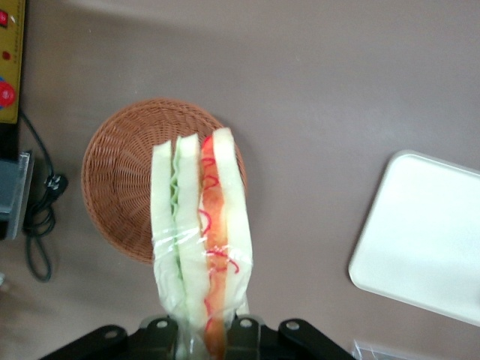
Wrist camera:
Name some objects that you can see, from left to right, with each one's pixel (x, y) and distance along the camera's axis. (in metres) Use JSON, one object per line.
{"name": "black cable", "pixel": [39, 220], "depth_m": 0.574}
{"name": "brown wicker basket", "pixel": [116, 169], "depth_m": 0.540}
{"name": "white tray", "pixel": [418, 245], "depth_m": 0.532}

